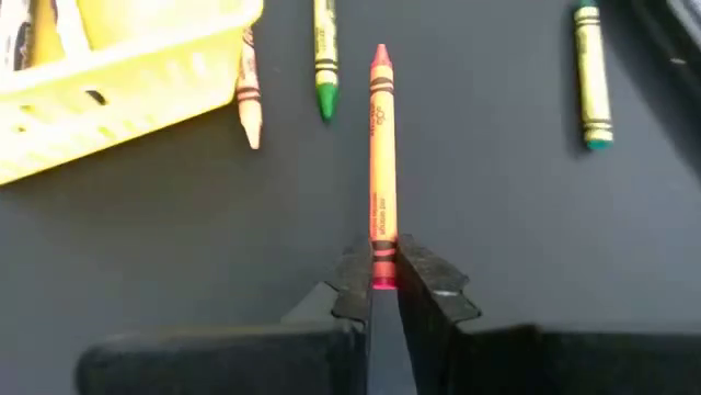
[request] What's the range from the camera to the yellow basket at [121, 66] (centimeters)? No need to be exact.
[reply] ~9 cm
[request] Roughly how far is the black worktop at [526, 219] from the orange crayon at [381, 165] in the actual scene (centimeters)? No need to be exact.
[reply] ~8 cm
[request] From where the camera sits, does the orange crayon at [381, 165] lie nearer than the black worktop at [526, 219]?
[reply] Yes
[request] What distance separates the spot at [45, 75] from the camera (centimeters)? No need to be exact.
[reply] ~8 cm
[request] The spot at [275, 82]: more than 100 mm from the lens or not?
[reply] Yes
